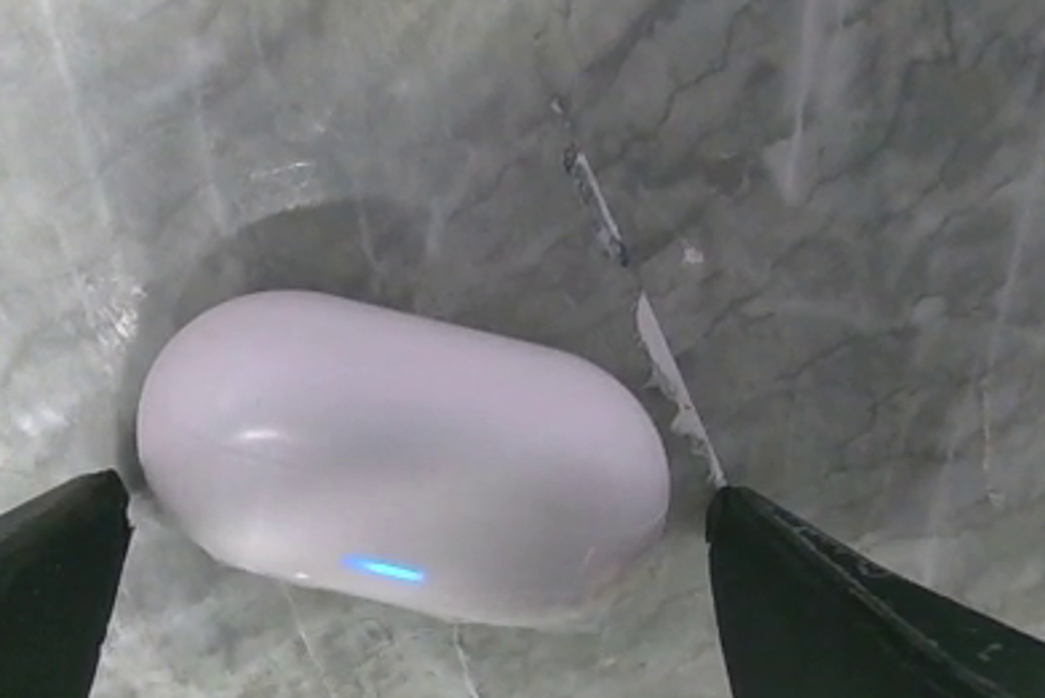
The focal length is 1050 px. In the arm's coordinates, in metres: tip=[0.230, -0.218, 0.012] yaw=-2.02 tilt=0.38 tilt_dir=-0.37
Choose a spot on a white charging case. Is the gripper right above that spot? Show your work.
White charging case: at (450, 472)
Spot straight below the gripper: (414, 502)
Offset right in the image ≈ 0.006 m
Offset up in the image ≈ 0.016 m
Image right, in the arm's axes = (cos(yaw), sin(yaw)) = (cos(-2.02), sin(-2.02)) = (-0.434, -0.901)
Image up, in the arm's axes = (-sin(yaw), cos(yaw)) = (0.901, -0.434)
Move = offset right * image right + offset up * image up = 0.006 * (-0.434, -0.901) + 0.016 * (0.901, -0.434) = (0.012, -0.012) m
Goal = tip + move = (0.230, -0.218) + (0.012, -0.012) = (0.242, -0.230) m
Length of the move = sqrt(0.012^2 + (-0.012)^2) = 0.017 m
Lined up (within 0.02 m)? 0.017 < 0.02, so yes
